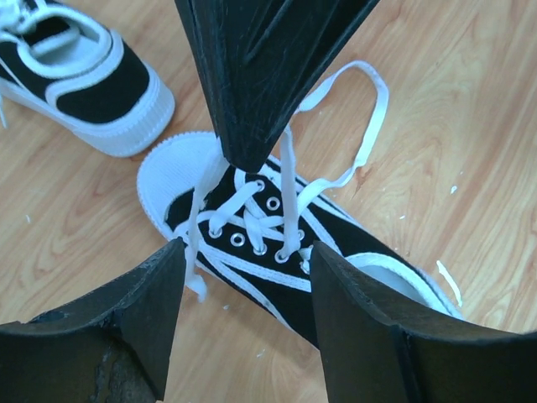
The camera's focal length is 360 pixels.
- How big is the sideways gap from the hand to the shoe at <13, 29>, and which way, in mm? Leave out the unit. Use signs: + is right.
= -173
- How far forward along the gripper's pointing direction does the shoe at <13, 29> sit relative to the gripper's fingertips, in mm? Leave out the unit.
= 183
